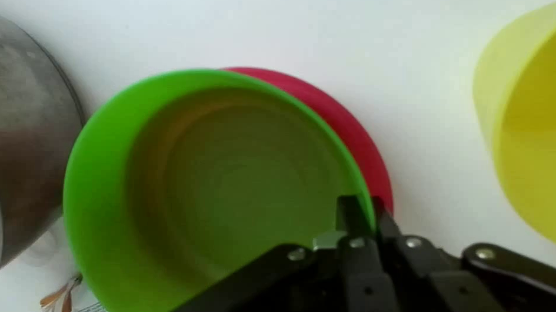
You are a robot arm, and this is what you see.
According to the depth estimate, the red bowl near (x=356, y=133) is 194 millimetres from the camera.
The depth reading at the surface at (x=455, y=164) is 203 millimetres.
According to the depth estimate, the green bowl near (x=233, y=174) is 220 millimetres from the camera.
